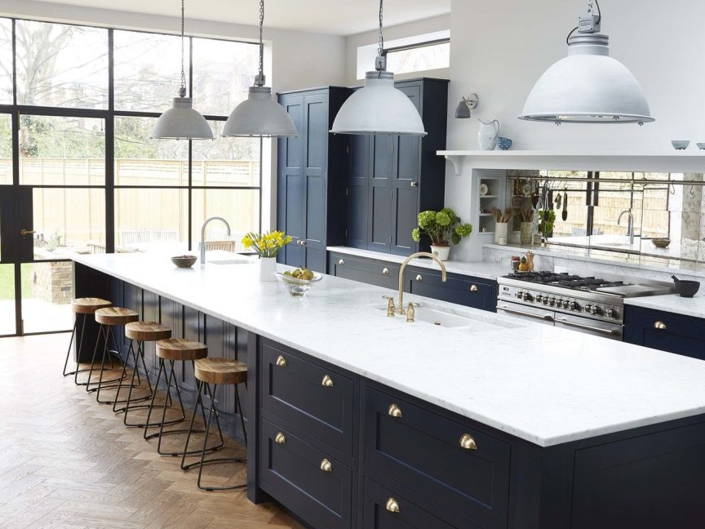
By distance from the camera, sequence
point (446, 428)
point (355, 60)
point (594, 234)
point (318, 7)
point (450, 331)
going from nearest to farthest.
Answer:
1. point (446, 428)
2. point (450, 331)
3. point (594, 234)
4. point (318, 7)
5. point (355, 60)

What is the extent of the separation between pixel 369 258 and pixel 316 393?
4226mm

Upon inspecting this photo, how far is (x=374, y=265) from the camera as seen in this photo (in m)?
7.72

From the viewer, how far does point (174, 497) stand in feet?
14.0

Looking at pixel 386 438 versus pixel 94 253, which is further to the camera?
pixel 94 253

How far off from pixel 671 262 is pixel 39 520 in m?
4.30

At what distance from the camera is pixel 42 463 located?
4.72m

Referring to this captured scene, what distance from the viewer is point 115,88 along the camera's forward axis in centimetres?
827

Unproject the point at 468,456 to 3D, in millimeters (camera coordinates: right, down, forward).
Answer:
(387, 639, 2745)

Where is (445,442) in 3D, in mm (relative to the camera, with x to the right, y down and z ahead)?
(320, 612, 2850)

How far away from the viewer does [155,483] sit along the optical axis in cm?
447

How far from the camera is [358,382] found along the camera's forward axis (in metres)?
3.31

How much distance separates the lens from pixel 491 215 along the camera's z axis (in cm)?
732

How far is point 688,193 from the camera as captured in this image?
5.60 m

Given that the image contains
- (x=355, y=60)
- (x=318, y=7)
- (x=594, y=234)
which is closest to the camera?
(x=594, y=234)

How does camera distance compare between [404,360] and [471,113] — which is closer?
[404,360]

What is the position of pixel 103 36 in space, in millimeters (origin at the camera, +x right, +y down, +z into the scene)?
(-2422, -2216, 8122)

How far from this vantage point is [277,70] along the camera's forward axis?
896 centimetres

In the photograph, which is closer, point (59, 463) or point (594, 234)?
point (59, 463)

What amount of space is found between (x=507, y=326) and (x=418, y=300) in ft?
2.17

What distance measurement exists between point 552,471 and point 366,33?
7194mm

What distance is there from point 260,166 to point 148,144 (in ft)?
4.17

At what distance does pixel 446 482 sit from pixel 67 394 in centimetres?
408
